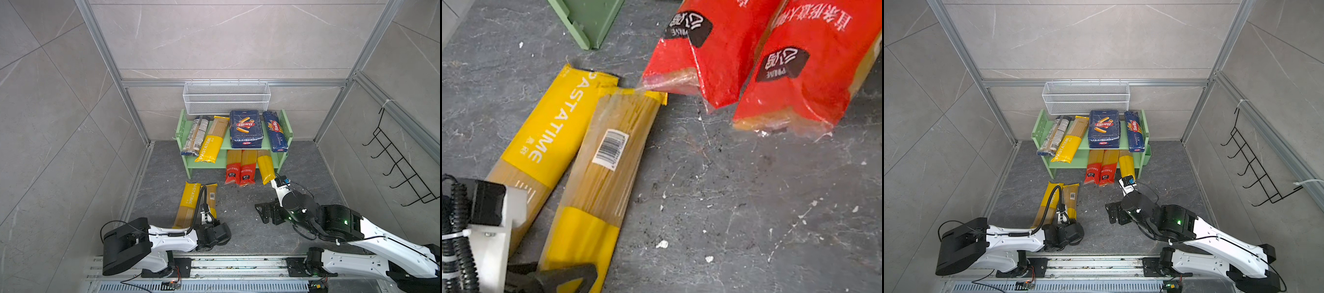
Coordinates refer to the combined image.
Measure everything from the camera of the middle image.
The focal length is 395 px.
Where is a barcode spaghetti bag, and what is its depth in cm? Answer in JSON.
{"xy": [602, 182], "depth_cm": 41.5}
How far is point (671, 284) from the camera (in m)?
0.39
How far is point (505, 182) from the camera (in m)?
0.45
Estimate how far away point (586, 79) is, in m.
0.48
